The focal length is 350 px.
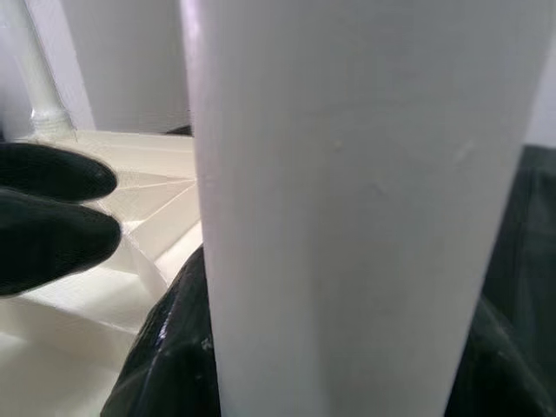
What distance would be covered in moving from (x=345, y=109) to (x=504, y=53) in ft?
0.07

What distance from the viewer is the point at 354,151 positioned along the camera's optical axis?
0.04 metres

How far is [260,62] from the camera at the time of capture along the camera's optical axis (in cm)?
4.5

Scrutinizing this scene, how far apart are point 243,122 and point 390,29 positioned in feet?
0.07

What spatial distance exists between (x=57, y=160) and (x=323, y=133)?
125 millimetres

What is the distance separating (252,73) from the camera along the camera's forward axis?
0.151ft

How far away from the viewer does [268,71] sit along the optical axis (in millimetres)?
45

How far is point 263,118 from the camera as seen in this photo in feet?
0.15

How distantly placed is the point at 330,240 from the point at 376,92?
0.02 metres

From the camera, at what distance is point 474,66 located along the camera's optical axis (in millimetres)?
43

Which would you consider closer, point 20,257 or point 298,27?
point 298,27

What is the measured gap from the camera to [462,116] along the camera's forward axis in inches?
1.76

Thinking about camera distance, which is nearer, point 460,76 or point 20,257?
point 460,76

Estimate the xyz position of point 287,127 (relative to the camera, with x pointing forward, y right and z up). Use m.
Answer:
(0.046, 0.001, 0.010)

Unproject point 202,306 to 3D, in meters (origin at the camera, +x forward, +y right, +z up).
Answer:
(0.062, -0.013, -0.018)

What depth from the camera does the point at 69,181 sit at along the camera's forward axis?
13.4 centimetres

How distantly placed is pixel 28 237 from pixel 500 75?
0.10m

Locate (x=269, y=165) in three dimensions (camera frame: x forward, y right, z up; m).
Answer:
(0.049, -0.001, 0.005)

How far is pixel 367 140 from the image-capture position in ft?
0.15
